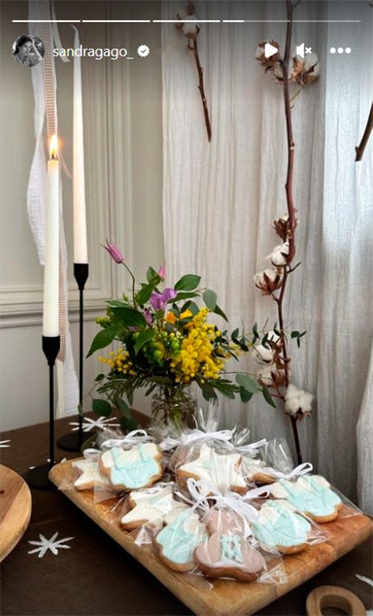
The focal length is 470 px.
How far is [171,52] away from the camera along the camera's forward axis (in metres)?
0.99

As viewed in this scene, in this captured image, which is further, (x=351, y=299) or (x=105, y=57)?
(x=105, y=57)

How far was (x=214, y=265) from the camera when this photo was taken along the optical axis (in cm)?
95

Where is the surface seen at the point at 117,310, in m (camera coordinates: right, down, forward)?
(-0.09, 0.00, 0.61)

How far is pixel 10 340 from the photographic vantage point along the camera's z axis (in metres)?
1.12

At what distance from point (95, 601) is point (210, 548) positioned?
0.42 feet

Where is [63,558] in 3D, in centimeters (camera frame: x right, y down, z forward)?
(-13, 26, 50)

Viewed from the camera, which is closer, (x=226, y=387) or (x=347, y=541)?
(x=347, y=541)

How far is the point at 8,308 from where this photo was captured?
3.60 feet

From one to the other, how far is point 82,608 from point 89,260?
0.92 m

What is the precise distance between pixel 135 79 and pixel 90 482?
38.8 inches

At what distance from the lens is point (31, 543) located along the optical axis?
524 mm

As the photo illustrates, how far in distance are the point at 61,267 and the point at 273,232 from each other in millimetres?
438

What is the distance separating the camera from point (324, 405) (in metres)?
0.77

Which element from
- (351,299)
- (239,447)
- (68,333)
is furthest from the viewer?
(68,333)

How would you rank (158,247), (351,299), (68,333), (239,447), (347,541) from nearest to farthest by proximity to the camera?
(347,541) < (239,447) < (351,299) < (68,333) < (158,247)

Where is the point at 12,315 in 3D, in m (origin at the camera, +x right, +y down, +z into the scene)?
(-0.41, 0.02, 1.11)

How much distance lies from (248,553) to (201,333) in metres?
0.27

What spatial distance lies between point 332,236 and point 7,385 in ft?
2.71

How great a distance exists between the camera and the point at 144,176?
123 centimetres

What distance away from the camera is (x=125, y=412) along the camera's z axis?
0.65 metres

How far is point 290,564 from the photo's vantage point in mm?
432
